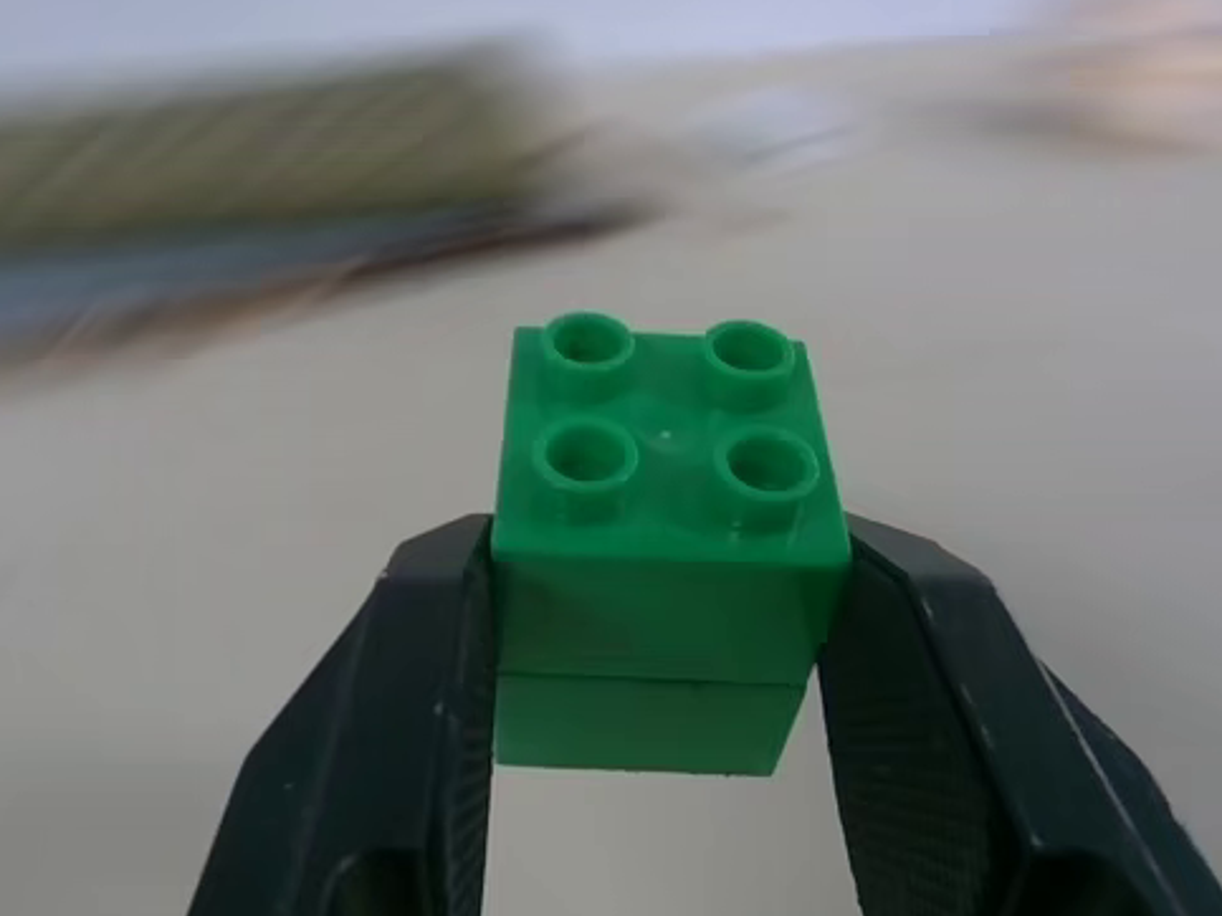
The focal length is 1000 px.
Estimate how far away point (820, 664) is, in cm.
9.5
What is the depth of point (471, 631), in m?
0.076
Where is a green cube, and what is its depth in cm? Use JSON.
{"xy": [671, 537], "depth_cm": 8.7}
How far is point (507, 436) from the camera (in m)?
0.095
